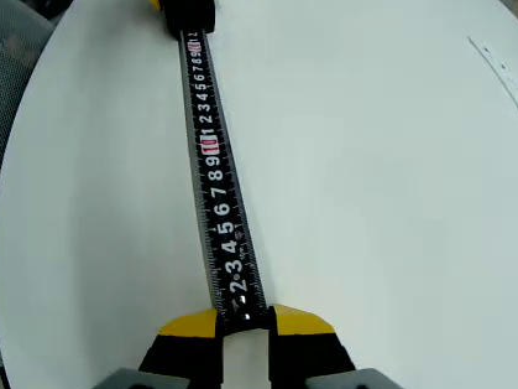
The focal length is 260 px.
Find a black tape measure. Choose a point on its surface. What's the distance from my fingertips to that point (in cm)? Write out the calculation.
Where the fingertips would meet: pixel (256, 306), depth ≈ 12.5 cm
Black tape measure: pixel (233, 270), depth ≈ 12.1 cm
Forward = object depth − fingertip depth = 12.1 − 12.5 = -0.4 cm
Right of the fingertips ≈ -1.1 cm
Down from the fingertips ≈ -2.2 cm
Distance = √(forward² + right² + down²) = √((-0.4)² + (-1.1)² + (-2.2)²) = 2.5 cm
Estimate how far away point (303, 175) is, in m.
0.151
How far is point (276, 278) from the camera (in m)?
0.130
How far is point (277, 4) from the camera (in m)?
0.222
